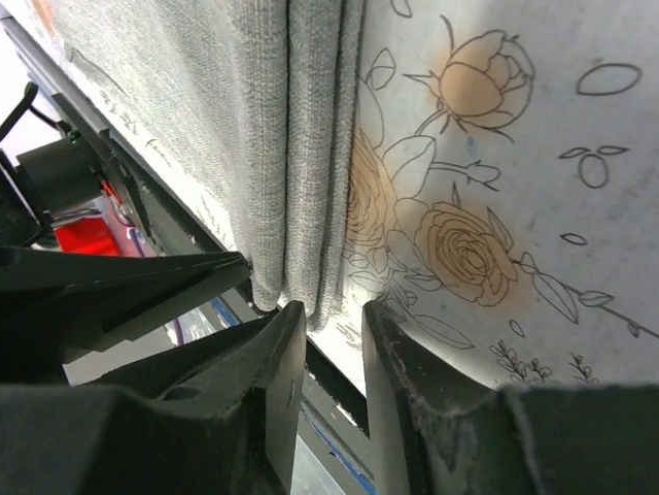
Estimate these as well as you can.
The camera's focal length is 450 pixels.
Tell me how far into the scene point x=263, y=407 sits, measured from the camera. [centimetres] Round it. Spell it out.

Seven centimetres

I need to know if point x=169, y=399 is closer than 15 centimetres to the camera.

Yes

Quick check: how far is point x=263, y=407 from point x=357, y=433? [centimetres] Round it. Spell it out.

Eighteen centimetres

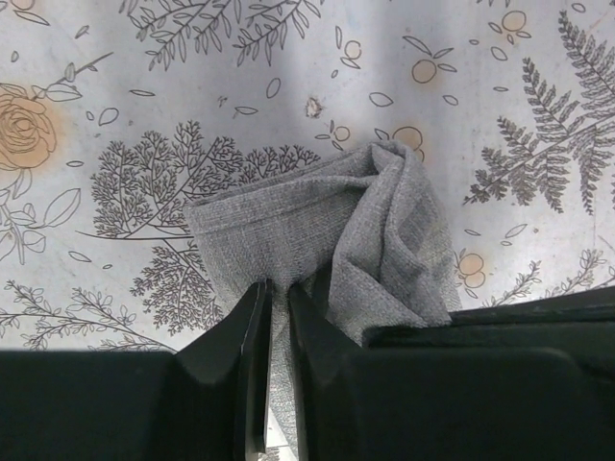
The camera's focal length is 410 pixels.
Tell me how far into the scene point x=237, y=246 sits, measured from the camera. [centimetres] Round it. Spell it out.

Fourteen centimetres

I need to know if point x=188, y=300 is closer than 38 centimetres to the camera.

Yes

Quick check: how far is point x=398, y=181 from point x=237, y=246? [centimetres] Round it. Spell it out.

Six centimetres

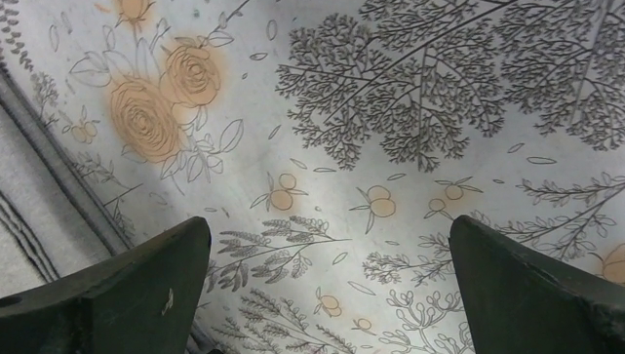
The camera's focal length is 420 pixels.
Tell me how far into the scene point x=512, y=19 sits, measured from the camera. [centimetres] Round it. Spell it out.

Thirteen centimetres

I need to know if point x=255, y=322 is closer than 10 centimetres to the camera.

No

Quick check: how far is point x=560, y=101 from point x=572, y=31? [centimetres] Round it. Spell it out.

Two centimetres

